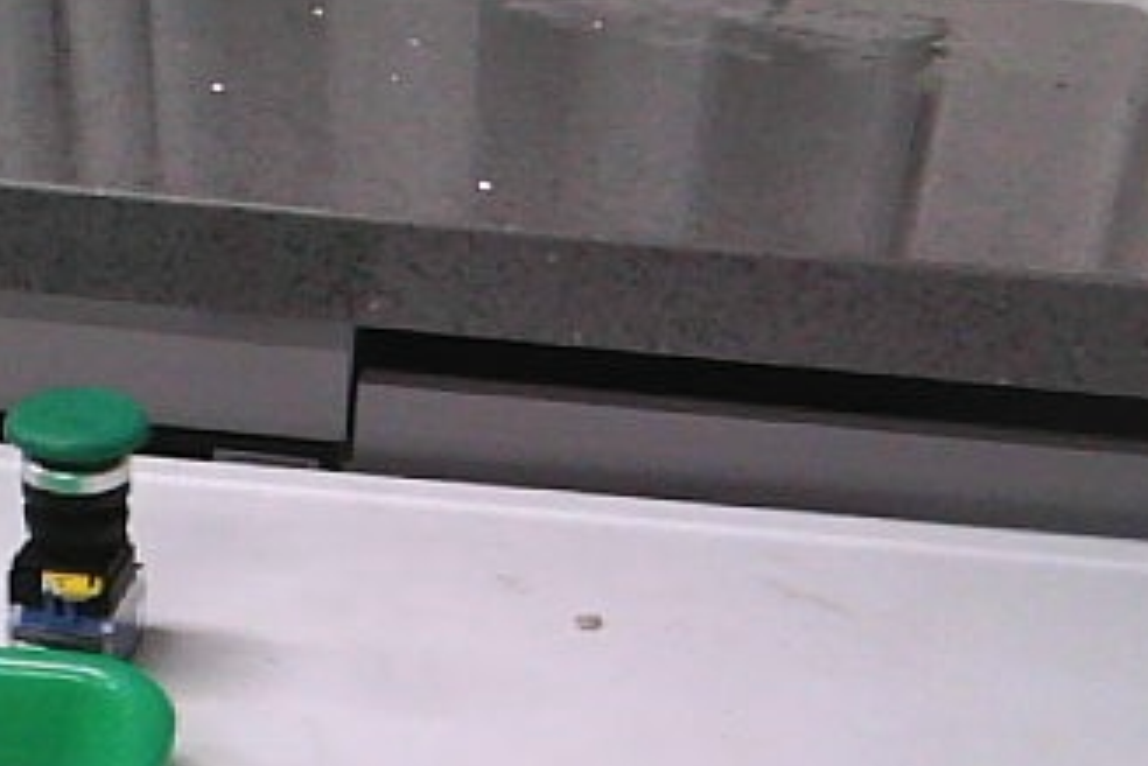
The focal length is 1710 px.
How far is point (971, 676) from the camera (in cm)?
52.9
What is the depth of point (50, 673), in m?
0.445
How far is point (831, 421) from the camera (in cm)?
61.5
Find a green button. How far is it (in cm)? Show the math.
Position in the image: (68, 424)
Opposite edges: (5, 428), (148, 428)
Apparent size = 148 − 5 = 143 px
Real size ≈ 3.8 cm
Distance from the camera = focal length × real size / apparent size = 1710 × 3.8 / 143 = 45.4 cm
